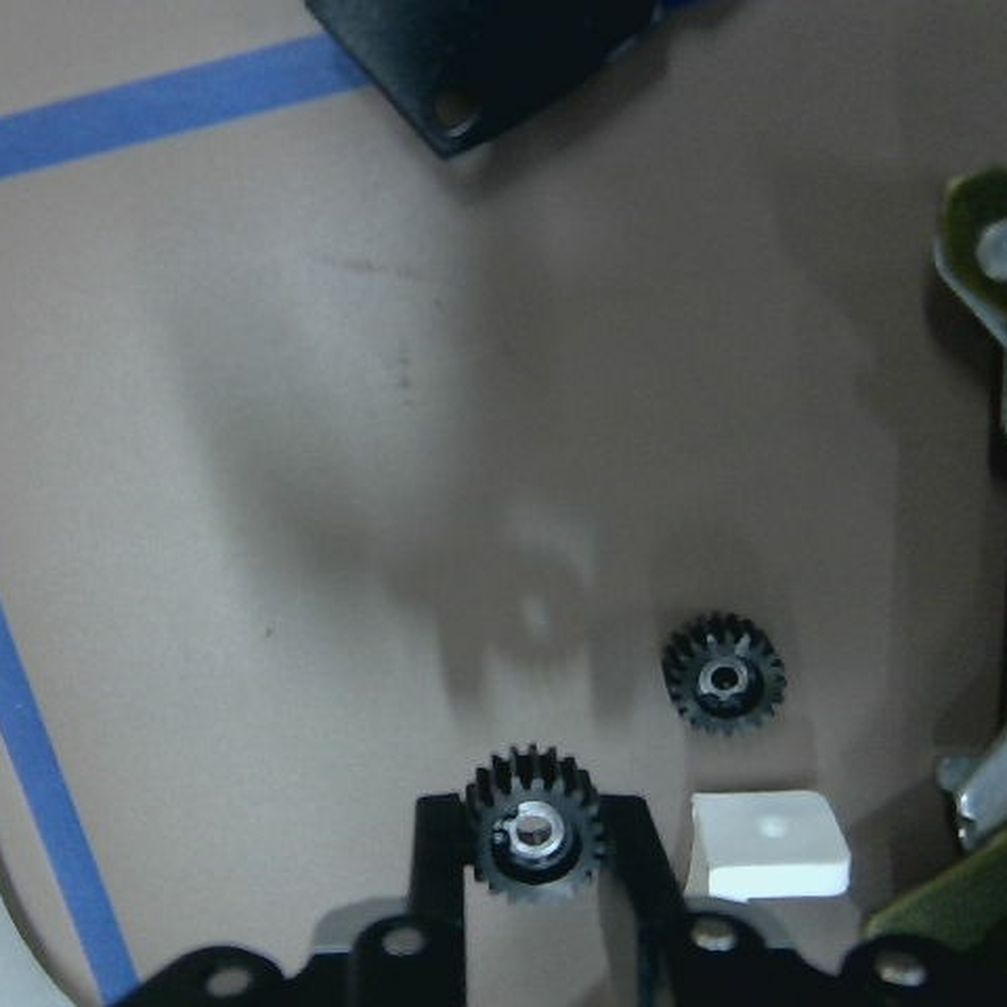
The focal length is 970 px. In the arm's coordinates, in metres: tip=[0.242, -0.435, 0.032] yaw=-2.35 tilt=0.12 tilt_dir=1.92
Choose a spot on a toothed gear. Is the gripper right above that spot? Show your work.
Toothed gear: pixel (529, 802)
Going straight down, the gripper lands at: (530, 856)
Offset right in the image ≈ 0.000 m
Offset up in the image ≈ 0.013 m
Image right, in the arm's axes = (cos(yaw), sin(yaw)) = (cos(-2.35), sin(-2.35)) = (-0.703, -0.711)
Image up, in the arm's axes = (-sin(yaw), cos(yaw)) = (0.711, -0.703)
Move = offset right × image right + offset up × image up = 0.000 × (-0.703, -0.711) + 0.013 × (0.711, -0.703) = (0.009, -0.009) m
Goal = tip + move = (0.242, -0.435) + (0.009, -0.009) = (0.251, -0.444) m
Length of the move = √(0.009² + (-0.009)²) = 0.013 m
Lined up (within 0.02 m)? 0.013 < 0.02, so yes
